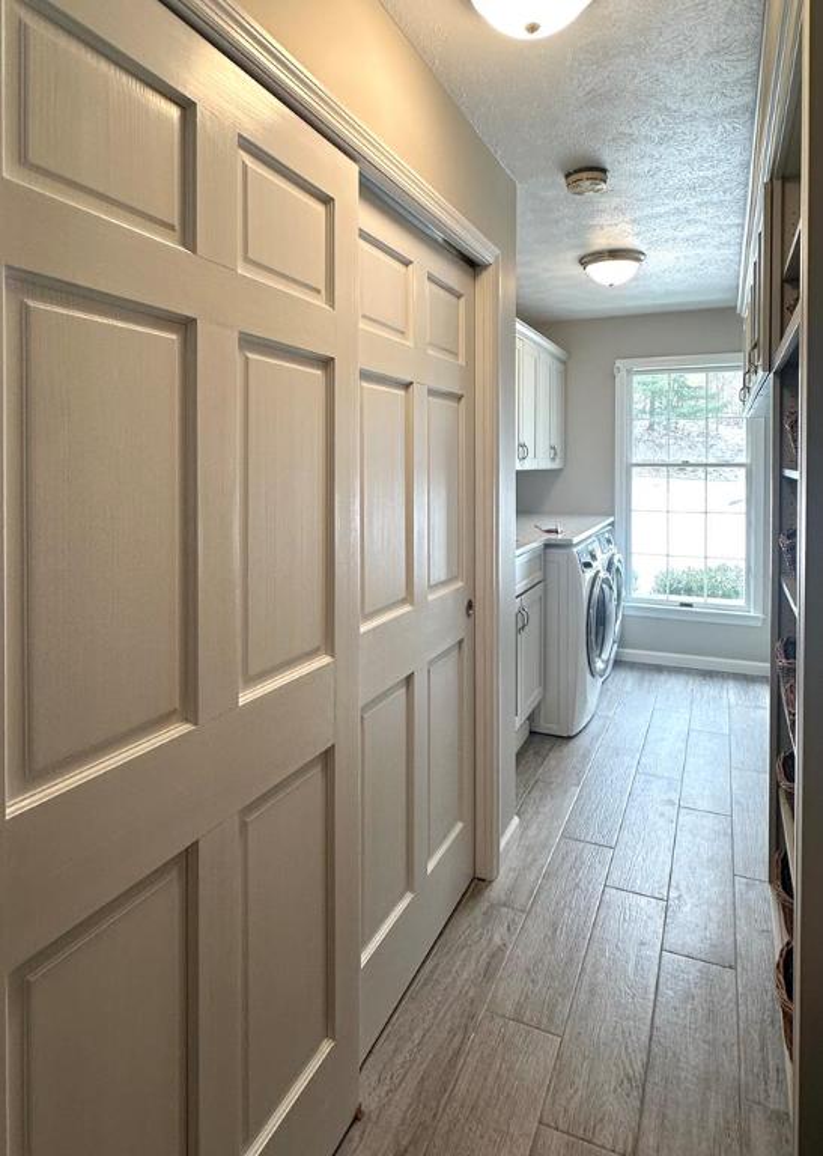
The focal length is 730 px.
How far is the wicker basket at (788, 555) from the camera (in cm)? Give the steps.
Edges: (790, 529), (790, 576)
Actual size ≈ 13.5 cm
Apparent size = 576 - 529 = 47 px
Depth = focal length · actual size / apparent size = 730 · 13.5 / 47 = 209.7 cm
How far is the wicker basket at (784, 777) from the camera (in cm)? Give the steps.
Edges: (789, 750), (788, 798)
Actual size ≈ 12.6 cm
Apparent size = √((789 - 788)² + (798 - 750)²) = 48 px
Depth = focal length · actual size / apparent size = 730 · 12.6 / 48 = 191.6 cm
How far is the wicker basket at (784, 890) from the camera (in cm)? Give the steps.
Edges: (779, 851), (788, 938)
Actual size ≈ 26.6 cm
Apparent size = √((788 - 779)² + (938 - 851)²) = 87 px
Depth = focal length · actual size / apparent size = 730 · 26.6 / 87 = 223.2 cm
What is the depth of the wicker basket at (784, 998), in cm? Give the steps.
Edges: (788, 939), (788, 1056)
Actual size ≈ 27.7 cm
Apparent size = 1056 - 939 = 117 px
Depth = focal length · actual size / apparent size = 730 · 27.7 / 117 = 172.8 cm
